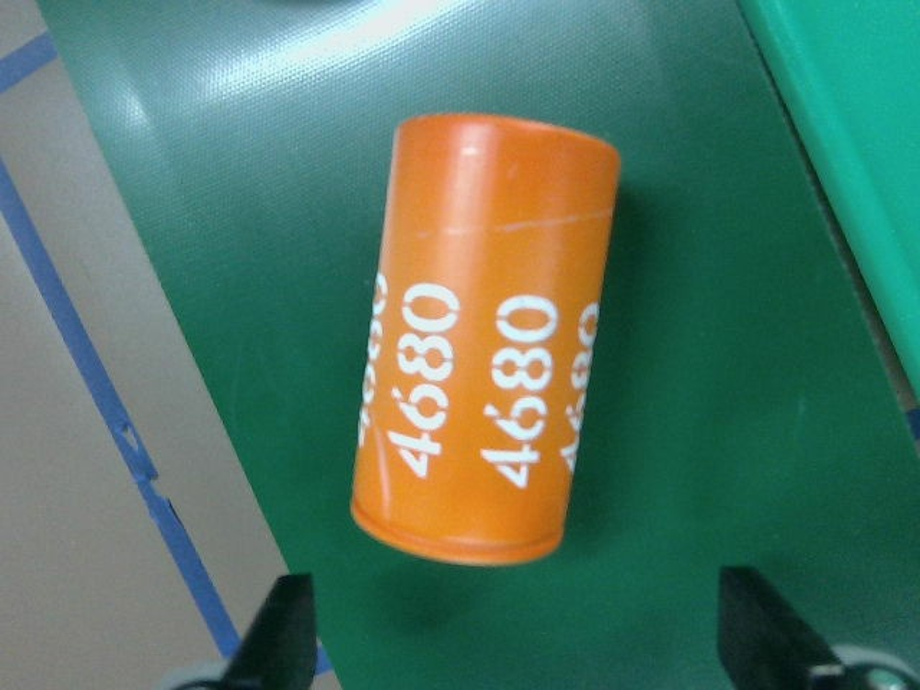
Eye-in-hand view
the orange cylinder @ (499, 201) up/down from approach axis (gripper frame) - Up by 87 mm.
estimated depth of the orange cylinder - 114 mm.
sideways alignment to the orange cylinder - Left by 5 mm.
